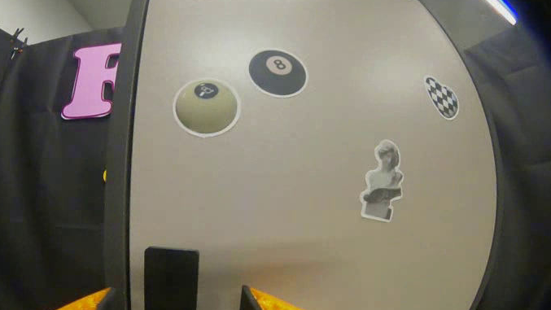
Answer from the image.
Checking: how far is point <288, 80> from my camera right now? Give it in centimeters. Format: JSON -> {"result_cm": 18.4}
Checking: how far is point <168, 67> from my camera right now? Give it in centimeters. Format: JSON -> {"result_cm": 16.9}
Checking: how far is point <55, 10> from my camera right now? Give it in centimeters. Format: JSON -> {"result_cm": 139.4}
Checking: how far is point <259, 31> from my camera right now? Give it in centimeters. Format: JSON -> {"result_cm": 19.3}
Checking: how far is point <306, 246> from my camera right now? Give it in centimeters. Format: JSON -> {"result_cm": 15.8}
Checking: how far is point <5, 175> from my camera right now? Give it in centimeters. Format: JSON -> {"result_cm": 46.6}
